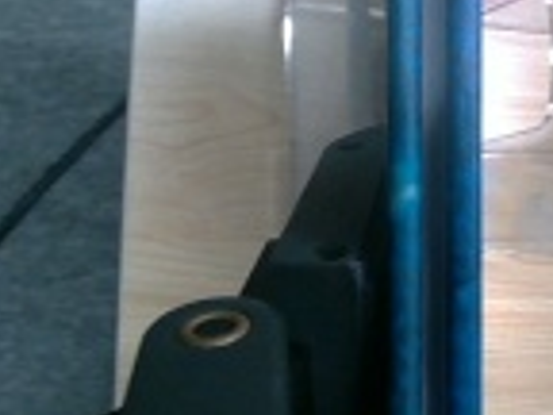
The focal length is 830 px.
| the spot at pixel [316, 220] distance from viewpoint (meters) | 0.085 |
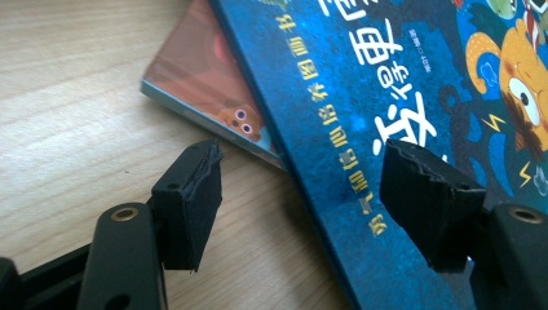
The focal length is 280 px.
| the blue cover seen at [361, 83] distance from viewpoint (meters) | 0.102 |
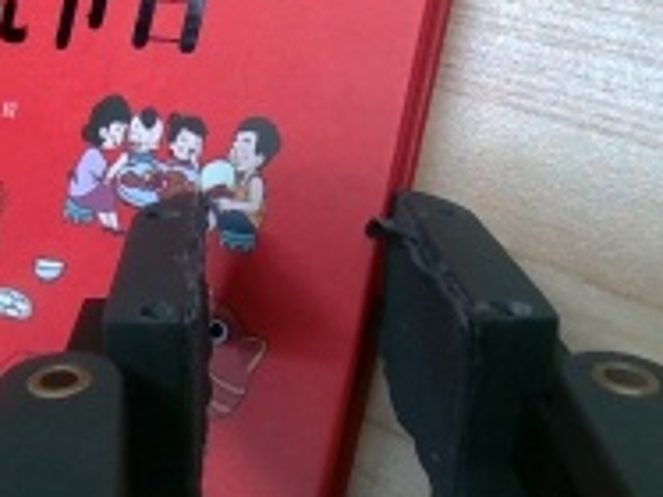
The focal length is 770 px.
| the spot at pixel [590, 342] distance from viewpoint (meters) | 0.105 |
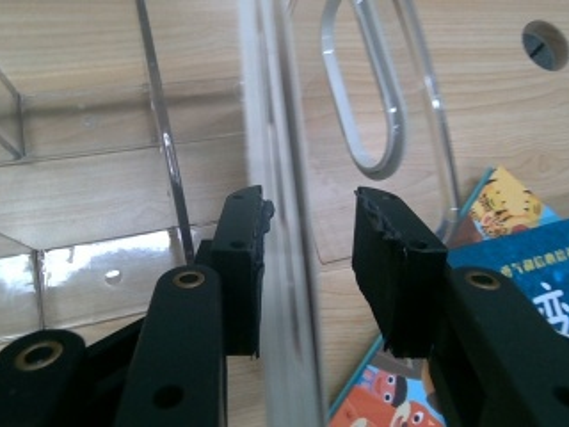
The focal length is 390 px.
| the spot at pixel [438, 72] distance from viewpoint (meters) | 0.313 |
